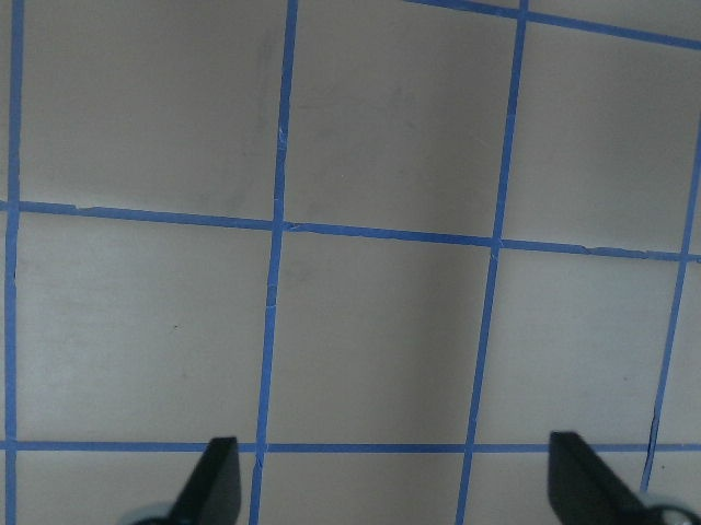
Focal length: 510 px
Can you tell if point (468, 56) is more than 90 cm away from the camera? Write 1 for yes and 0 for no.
0
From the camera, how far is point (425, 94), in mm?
Around 517 mm
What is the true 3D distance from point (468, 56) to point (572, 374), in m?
Around 0.37 m
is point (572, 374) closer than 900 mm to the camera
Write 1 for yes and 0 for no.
1
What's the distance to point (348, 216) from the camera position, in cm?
Around 52 cm
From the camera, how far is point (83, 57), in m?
Around 0.46 m
